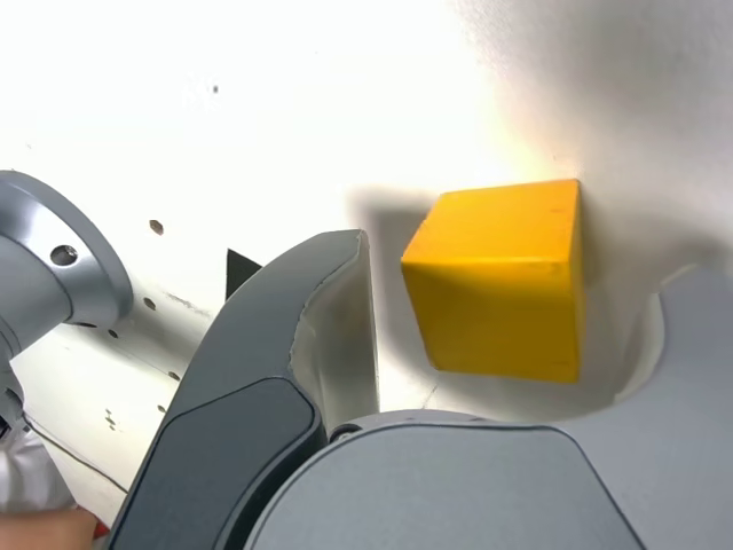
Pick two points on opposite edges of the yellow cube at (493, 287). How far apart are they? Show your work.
Physical size ≈ 5.4 cm
Opposite edges: (489, 188), (497, 373)
Size in the image = √((497 - 489)² + (373 - 188)²) = 185 px
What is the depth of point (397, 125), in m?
0.136
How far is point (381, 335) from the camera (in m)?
0.195
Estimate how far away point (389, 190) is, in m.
0.151
